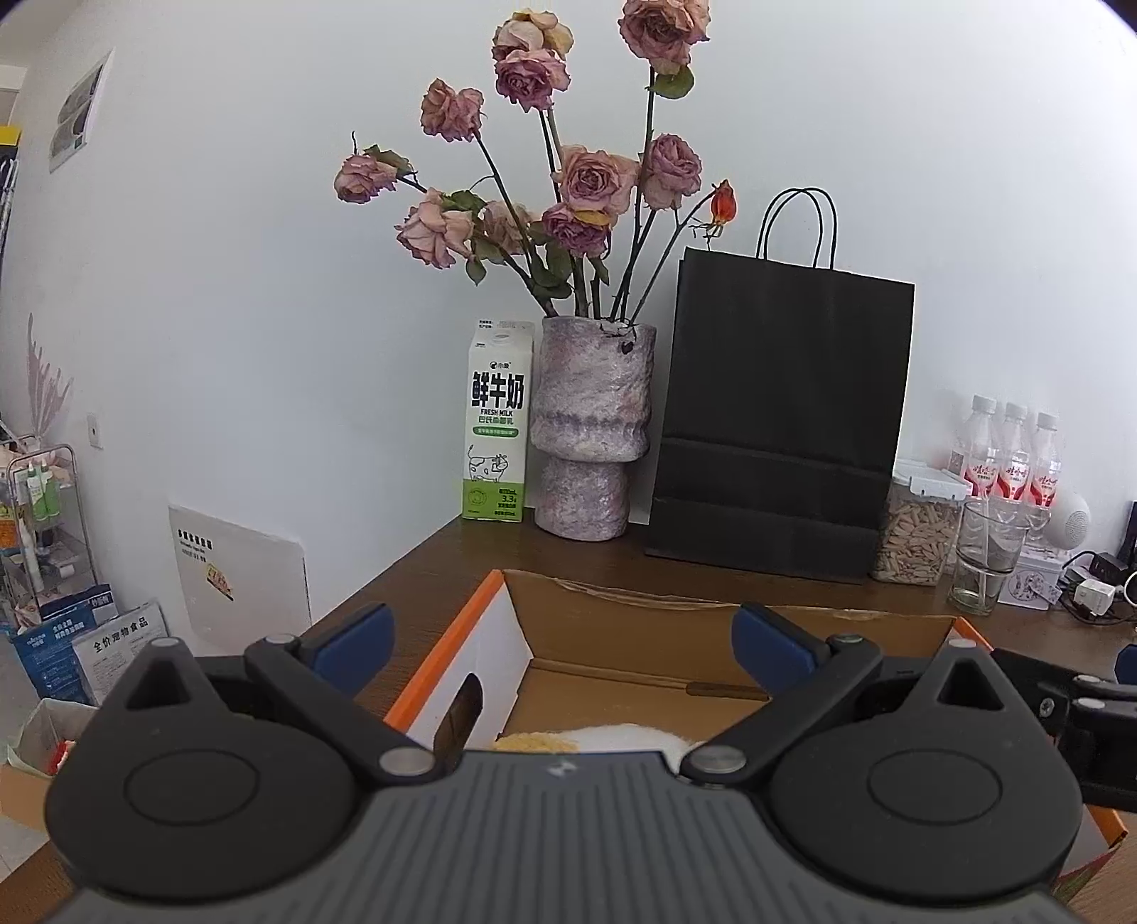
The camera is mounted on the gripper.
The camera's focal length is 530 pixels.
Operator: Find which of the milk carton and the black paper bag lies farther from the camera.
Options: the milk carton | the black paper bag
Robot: the milk carton
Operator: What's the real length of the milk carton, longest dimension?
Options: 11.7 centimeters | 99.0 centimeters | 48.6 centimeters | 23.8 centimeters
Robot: 23.8 centimeters
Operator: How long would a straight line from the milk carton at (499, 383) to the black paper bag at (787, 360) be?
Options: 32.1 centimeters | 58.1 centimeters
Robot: 32.1 centimeters
